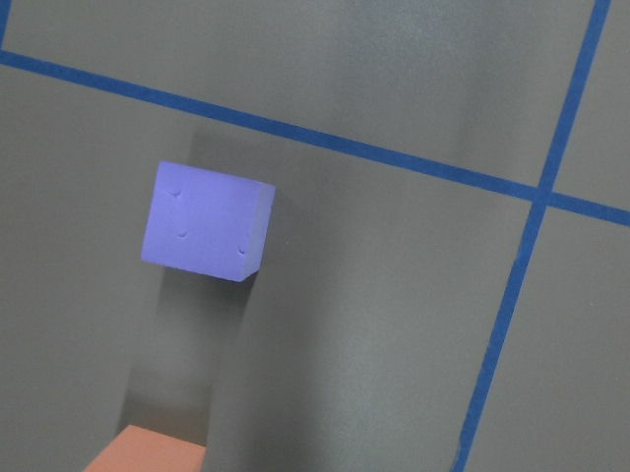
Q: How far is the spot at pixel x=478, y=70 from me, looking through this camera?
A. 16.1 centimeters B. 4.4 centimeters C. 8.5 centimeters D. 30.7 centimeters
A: D.
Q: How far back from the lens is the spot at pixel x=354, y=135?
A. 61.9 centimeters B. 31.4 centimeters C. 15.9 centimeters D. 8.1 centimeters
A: B.
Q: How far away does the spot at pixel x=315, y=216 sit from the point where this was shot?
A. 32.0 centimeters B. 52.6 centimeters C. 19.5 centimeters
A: A.
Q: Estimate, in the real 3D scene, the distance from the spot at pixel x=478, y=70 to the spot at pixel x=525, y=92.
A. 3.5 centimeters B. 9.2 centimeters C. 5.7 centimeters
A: A.
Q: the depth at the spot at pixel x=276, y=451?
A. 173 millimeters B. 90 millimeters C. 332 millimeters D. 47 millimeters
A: C.
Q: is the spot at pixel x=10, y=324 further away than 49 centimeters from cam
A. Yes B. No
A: B.
